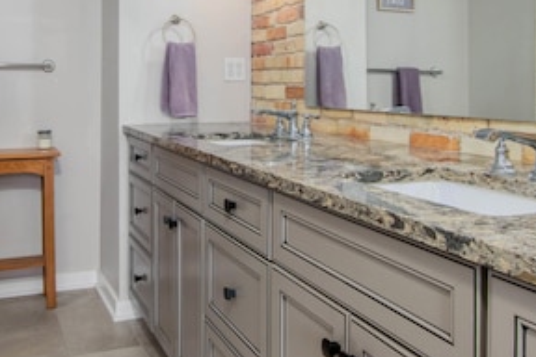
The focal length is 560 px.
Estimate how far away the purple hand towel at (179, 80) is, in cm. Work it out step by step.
Edges: (179, 41), (179, 118)
Physical size ~ 37.7 cm
Size in pixels = 118 - 41 = 77 px
Depth = focal length * physical size / size in pixels = 560 * 37.7 / 77 = 274.2 cm
